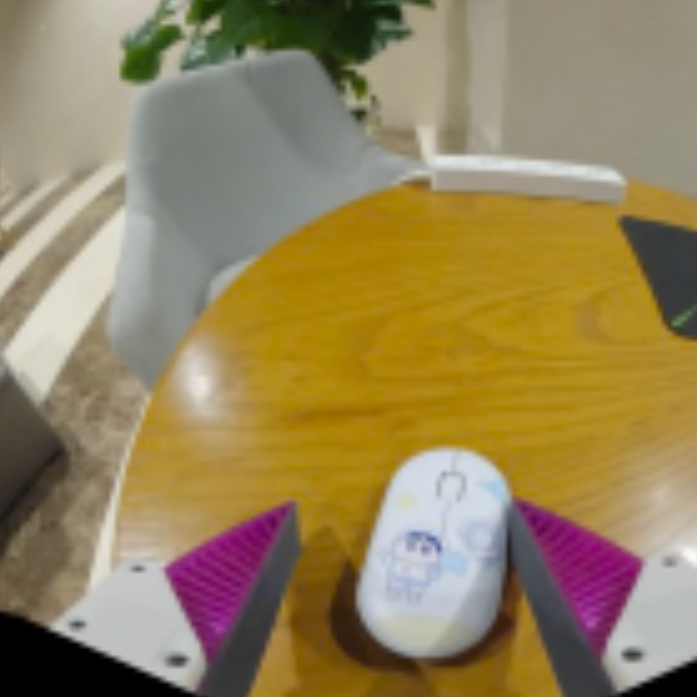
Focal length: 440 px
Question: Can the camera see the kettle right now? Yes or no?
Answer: no

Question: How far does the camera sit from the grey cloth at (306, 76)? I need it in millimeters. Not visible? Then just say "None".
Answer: None

Question: Quick check: how far is the spot at (674, 448) from the round wooden table at (498, 313)? I need it in millimeters. Not visible? Then just say "None".
Answer: Just about 157 millimetres.

